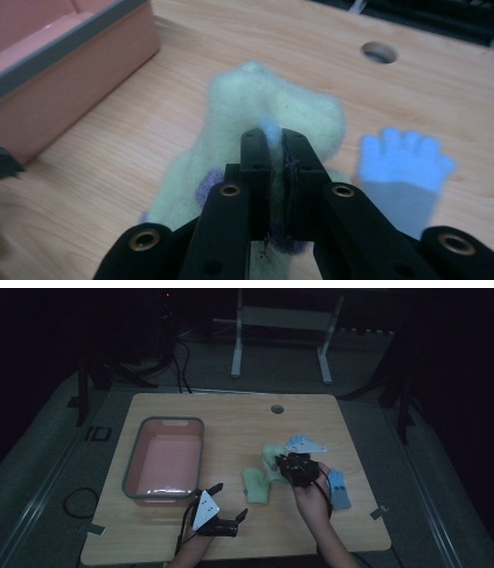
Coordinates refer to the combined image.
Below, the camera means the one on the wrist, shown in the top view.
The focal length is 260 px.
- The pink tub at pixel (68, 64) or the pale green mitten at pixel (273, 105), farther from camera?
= pink tub
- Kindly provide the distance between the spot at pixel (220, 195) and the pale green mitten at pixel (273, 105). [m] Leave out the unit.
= 0.074
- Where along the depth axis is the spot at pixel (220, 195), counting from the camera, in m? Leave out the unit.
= 0.069
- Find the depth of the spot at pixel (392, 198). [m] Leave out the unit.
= 0.224
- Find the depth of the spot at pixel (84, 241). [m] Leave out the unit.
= 0.210
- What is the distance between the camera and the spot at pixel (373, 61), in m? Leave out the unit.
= 0.350
